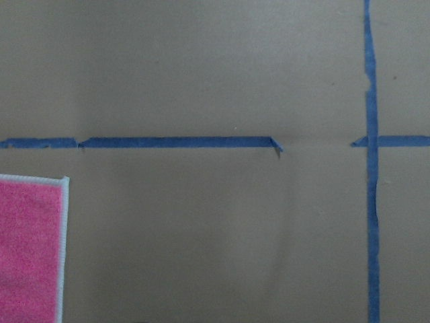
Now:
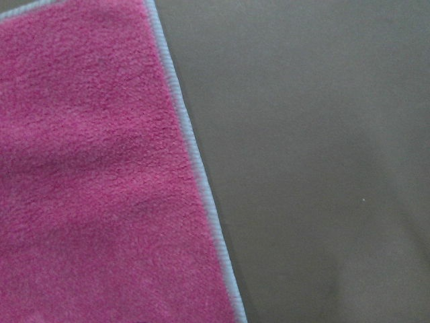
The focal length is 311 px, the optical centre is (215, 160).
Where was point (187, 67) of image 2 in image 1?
[72, 249]
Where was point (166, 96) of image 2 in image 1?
[55, 262]
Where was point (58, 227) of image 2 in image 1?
out of view
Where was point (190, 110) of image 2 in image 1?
[66, 273]
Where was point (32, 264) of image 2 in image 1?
out of view
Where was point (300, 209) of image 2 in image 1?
out of view
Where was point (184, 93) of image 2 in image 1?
[66, 263]
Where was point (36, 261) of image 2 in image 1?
out of view
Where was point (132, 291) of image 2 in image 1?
out of view
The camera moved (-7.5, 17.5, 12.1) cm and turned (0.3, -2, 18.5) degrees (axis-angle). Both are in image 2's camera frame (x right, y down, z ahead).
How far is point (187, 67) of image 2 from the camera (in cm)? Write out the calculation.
In image 1: (72, 249)
Lens distortion: small
With the camera's turn undone = (72, 249) rotated by (-0.3, 2, -18.5) degrees = (120, 288)
Shift in y = 288 − 67 = 221 px
Pixels from centre = 288 − 160 = 128 px
Depth = (focal length × move down − pixels from centre × move ahead) ÷ shift = (311 × 17.5 − 128 × 12.1) ÷ 221 = (5442.5 − 1548.8) ÷ 221 = 3893.7 ÷ 221 = 17.6 cm
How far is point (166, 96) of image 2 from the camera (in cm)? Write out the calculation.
In image 1: (55, 262)
Lens distortion: small
With the camera's turn undone = (55, 262) rotated by (-0.3, 2, -18.5) degrees = (108, 305)
Shift in y = 305 − 96 = 209 px
Pixels from centre = 305 − 160 = 145 px
Depth = (focal length × move down − pixels from centre × move ahead) ÷ shift = (311 × 17.5 − 145 × 12.1) ÷ 209 = (5442.5 − 1754.5) ÷ 209 = 3688 ÷ 209 = 17.6 cm
